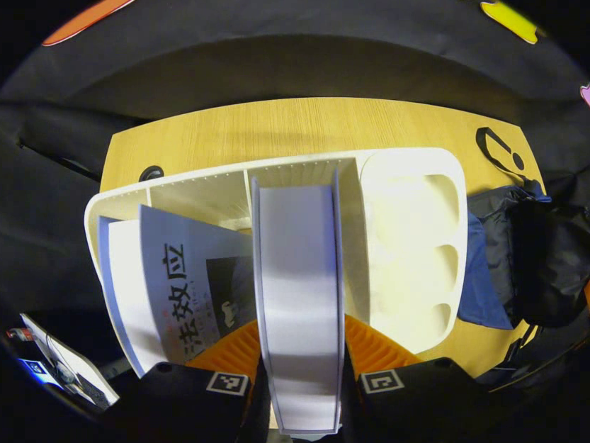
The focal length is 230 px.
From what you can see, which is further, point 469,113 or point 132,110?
point 469,113

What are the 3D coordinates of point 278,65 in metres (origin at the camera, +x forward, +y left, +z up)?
(0.272, 0.030, 0.277)

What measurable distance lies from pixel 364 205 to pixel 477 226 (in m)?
0.291

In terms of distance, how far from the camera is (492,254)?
29.4 cm

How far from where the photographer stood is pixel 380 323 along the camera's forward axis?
0.543 ft

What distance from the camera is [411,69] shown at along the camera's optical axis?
0.256m

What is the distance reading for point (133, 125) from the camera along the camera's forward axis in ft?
1.157

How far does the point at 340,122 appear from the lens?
14.03 inches

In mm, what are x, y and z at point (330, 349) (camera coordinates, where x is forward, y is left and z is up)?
(93, -16, -71)

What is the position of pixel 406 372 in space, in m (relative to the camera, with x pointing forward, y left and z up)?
(0.061, -0.042, -0.067)

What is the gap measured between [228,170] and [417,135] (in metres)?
0.385

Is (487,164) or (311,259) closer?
(311,259)

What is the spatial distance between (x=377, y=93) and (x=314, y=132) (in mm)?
171

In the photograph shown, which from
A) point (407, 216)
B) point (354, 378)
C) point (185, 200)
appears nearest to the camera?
point (354, 378)

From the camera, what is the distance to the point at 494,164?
1.170ft

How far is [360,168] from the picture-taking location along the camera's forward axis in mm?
152

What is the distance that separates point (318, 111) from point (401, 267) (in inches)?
13.10

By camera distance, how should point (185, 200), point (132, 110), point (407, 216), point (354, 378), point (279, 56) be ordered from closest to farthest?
point (354, 378)
point (407, 216)
point (185, 200)
point (279, 56)
point (132, 110)

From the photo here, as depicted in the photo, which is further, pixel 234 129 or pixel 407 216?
pixel 234 129

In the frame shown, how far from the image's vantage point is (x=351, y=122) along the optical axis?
0.357 metres

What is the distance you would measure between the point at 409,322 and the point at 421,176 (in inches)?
5.92

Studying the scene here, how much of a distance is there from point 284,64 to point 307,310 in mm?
369

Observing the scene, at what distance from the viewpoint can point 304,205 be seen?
0.106 m
